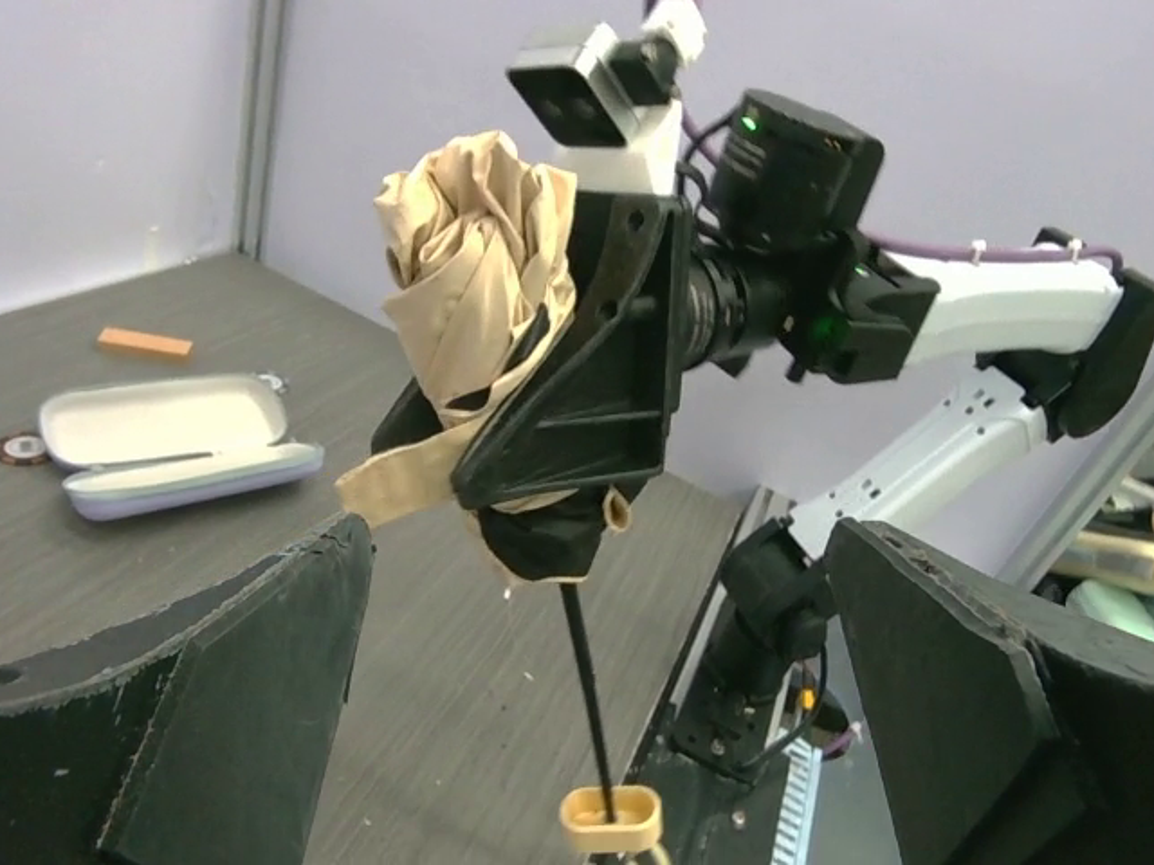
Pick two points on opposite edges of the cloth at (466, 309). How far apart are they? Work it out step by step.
Actual size ~ 11.9 cm
Edge pixels: (440, 503), (491, 132)
Apparent size = sqrt((491 - 440)**2 + (503 - 132)**2) = 374 px
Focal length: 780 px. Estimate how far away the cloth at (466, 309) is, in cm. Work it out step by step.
Distance from the camera = focal length * actual size / apparent size = 780 * 11.9 / 374 = 24.8 cm
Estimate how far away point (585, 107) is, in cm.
28.1
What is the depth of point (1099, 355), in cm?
51.5
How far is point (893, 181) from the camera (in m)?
0.74
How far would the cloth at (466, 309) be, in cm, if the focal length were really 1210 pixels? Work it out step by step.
Distance from the camera = focal length * actual size / apparent size = 1210 * 11.9 / 374 = 38.5 cm
